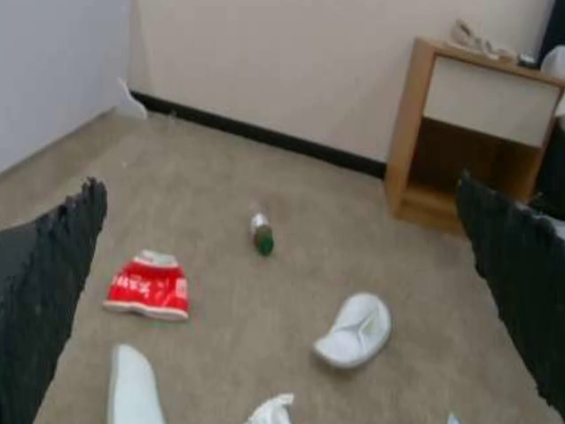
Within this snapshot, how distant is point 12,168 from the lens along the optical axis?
3.750ft

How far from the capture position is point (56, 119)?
4.221ft

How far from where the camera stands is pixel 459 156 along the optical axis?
5.342 feet

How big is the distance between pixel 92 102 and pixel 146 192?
0.466m

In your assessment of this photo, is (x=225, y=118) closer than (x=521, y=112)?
No

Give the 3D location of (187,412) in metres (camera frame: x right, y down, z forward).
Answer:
(-0.153, 0.242, 0.688)

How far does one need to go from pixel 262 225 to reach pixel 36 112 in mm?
705

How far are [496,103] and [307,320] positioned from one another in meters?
0.836

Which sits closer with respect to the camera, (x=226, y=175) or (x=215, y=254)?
(x=215, y=254)

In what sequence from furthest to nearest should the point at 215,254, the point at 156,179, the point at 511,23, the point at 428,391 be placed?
the point at 511,23 → the point at 156,179 → the point at 215,254 → the point at 428,391

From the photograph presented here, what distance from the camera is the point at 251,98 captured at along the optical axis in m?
1.731

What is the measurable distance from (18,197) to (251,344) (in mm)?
678

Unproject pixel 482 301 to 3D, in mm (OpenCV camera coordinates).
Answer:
(531, 177, 1192)

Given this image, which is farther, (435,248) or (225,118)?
(225,118)

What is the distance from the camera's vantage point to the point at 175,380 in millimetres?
732

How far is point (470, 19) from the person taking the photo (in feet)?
5.235

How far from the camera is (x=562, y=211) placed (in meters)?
1.326

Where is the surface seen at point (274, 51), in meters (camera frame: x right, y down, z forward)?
(-0.033, -0.471, 1.676)

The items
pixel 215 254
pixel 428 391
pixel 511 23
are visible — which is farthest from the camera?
pixel 511 23

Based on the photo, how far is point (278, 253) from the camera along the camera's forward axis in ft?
3.730

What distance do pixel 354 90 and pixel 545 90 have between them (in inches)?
24.63

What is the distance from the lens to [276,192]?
1432mm

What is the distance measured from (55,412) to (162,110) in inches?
51.00
